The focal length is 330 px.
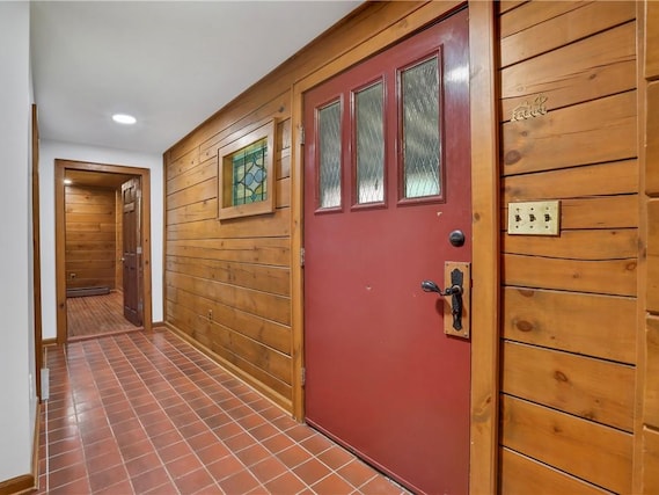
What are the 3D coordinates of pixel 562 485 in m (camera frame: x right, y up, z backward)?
(0.74, -0.76, -1.05)

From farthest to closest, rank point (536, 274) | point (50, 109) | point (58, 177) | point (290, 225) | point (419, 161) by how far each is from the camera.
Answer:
point (58, 177) → point (50, 109) → point (290, 225) → point (419, 161) → point (536, 274)

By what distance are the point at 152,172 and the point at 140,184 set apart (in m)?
0.22

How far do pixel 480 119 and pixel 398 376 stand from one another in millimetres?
1127

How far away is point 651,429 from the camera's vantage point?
75 cm

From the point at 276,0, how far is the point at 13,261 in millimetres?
1717

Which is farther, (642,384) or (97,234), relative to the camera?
(97,234)

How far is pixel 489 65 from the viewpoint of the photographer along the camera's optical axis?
1.16 meters

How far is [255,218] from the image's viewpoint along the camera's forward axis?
2.54 meters

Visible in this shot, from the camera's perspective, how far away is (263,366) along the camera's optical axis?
2475mm

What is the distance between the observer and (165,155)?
14.4ft

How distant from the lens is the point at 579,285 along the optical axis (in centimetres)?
102

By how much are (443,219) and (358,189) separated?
524 mm

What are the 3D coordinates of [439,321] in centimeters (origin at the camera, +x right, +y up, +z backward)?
(46, -31, -137)

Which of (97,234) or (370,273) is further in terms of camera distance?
(97,234)

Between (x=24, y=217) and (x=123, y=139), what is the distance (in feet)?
8.81

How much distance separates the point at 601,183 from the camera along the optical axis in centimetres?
97

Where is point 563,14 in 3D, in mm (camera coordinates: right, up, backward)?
(739, 735, -1037)

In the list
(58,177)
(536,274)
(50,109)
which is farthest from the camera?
(58,177)

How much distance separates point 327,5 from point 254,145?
120 centimetres

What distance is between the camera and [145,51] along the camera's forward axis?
2033 millimetres

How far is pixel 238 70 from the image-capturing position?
228 centimetres

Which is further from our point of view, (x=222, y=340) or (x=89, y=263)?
(x=89, y=263)
